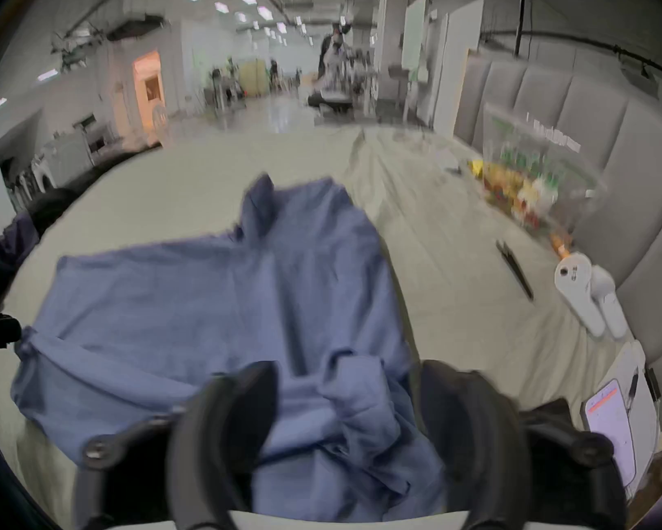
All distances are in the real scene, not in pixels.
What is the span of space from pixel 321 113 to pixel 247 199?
291.7cm

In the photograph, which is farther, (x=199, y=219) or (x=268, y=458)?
(x=199, y=219)

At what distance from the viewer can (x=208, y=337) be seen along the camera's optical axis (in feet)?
0.68

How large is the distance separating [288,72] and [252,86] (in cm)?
106.9

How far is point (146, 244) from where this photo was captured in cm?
30.4

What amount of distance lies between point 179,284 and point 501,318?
38.8cm

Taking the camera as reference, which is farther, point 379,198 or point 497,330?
point 379,198

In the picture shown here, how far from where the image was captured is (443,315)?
0.726ft

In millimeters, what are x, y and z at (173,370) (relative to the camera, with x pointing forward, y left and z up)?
(179, 157, -103)

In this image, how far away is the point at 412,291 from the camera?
0.801 ft

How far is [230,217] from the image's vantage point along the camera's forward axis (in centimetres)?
34.5

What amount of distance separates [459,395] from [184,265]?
32.4 cm

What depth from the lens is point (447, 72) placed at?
1.95m

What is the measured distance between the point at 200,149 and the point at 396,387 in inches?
33.61

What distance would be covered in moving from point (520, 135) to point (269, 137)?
2.245ft

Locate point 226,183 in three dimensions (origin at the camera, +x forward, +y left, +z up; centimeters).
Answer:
(43.6, 22.0, 16.9)

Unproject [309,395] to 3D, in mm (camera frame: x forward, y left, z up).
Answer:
(167, 19, -105)

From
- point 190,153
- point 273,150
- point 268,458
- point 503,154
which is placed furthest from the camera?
point 190,153

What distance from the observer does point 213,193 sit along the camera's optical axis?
0.41 metres

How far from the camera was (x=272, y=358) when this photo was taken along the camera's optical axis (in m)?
0.19

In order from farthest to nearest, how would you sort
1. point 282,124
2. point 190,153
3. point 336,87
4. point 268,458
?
1. point 336,87
2. point 282,124
3. point 190,153
4. point 268,458

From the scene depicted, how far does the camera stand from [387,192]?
15.30 inches

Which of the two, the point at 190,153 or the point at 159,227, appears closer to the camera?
the point at 159,227
